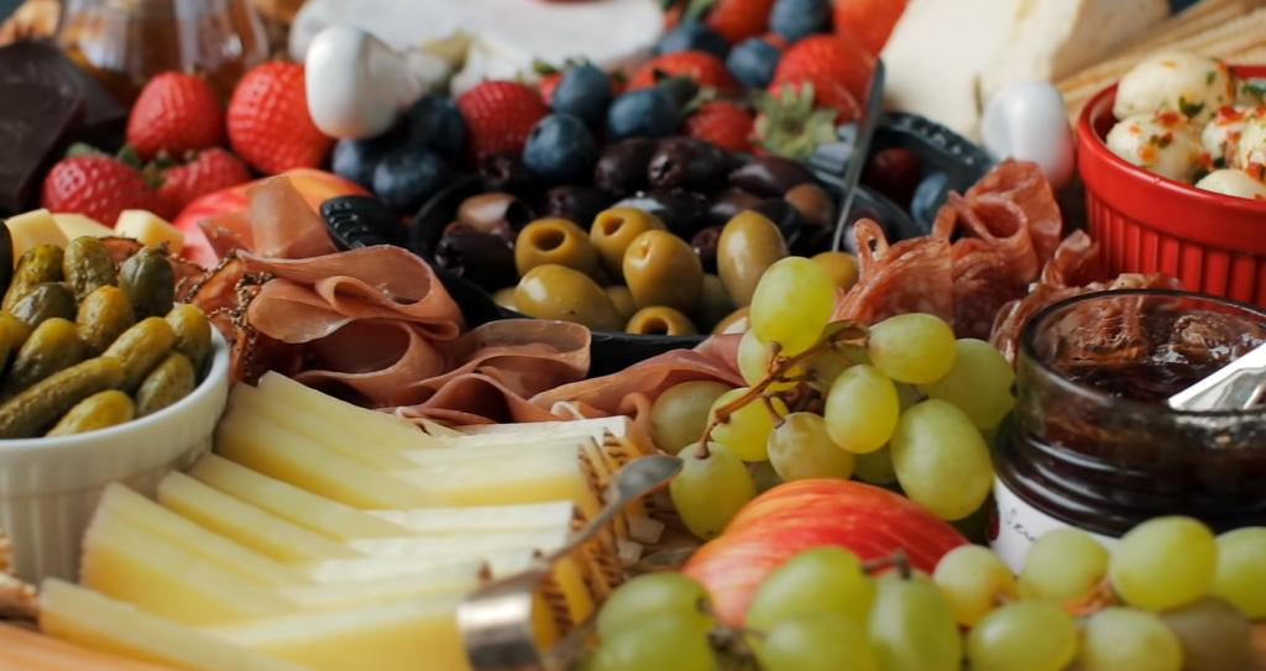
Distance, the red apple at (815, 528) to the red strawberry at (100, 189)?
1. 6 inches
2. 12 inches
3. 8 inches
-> 2. 12 inches
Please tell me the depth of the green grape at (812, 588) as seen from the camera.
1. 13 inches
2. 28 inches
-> 1. 13 inches
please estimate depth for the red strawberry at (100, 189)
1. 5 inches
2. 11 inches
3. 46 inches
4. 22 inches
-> 4. 22 inches
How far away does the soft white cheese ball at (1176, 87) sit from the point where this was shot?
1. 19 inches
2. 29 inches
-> 1. 19 inches
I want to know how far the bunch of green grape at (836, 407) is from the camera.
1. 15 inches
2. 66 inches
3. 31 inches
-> 1. 15 inches
